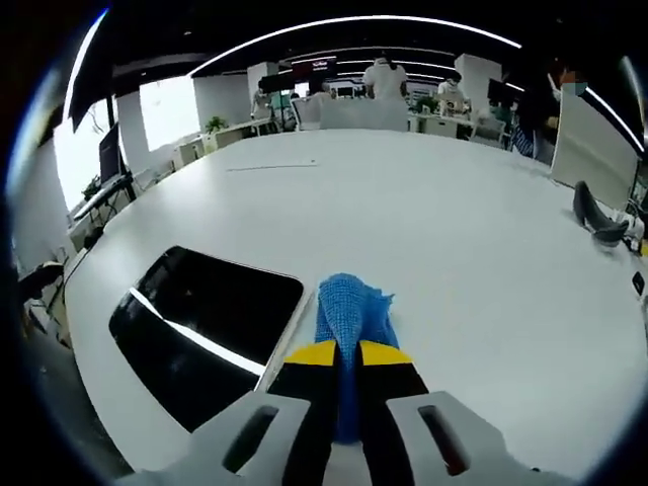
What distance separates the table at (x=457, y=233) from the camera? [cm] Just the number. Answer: 22.1
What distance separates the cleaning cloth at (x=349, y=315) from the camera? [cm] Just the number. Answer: 10.6
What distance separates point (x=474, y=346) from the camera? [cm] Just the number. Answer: 11.6
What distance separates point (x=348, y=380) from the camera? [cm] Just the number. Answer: 8.3
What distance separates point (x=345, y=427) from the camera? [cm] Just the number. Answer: 7.2
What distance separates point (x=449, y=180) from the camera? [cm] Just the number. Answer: 35.6
